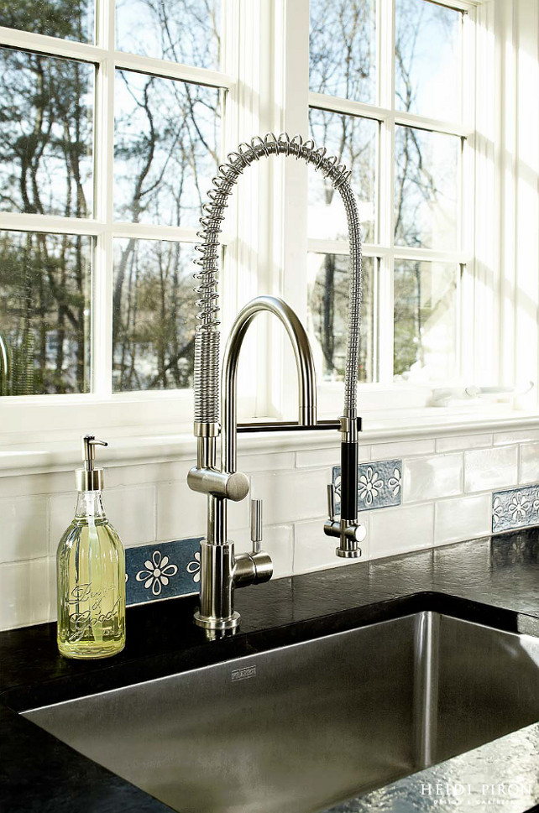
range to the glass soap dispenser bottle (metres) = 1.52
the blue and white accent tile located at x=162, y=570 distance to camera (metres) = 1.71
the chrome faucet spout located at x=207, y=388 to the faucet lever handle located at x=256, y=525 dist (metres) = 0.18
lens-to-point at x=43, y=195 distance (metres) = 1.75
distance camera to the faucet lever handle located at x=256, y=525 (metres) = 1.65
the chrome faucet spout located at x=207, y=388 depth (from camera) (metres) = 1.61
